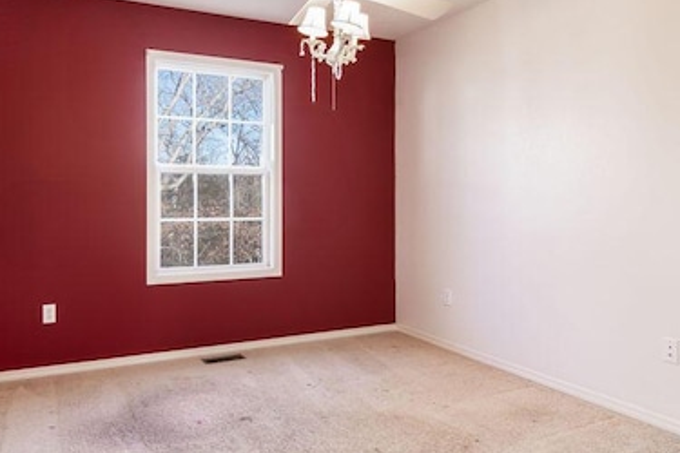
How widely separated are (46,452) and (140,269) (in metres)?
1.50

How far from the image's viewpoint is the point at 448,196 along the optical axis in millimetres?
4187

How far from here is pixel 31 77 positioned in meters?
3.43

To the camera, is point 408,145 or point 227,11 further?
point 408,145

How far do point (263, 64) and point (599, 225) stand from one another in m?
2.51

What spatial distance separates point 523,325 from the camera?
3597 millimetres

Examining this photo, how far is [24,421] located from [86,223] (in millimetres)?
1293

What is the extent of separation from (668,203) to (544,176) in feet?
2.46

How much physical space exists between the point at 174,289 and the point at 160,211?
549 mm

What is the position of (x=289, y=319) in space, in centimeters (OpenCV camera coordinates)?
(-39, 70, 435)

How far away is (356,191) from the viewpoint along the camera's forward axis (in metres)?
4.61

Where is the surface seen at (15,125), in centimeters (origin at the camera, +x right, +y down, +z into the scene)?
(-199, -62, 341)

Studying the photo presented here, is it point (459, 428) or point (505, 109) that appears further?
point (505, 109)

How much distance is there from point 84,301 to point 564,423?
9.49 ft

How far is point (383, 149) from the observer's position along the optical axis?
4727 millimetres

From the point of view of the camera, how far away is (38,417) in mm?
2855

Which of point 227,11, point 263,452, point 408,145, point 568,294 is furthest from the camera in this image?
point 408,145

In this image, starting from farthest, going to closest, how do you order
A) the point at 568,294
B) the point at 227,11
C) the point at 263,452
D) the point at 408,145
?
the point at 408,145
the point at 227,11
the point at 568,294
the point at 263,452

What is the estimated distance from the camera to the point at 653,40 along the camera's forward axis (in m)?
2.78

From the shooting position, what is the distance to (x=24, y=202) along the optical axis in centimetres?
346

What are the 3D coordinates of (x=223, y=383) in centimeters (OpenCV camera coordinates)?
(-70, 93, 342)

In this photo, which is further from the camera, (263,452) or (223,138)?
(223,138)

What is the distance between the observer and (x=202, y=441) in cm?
263
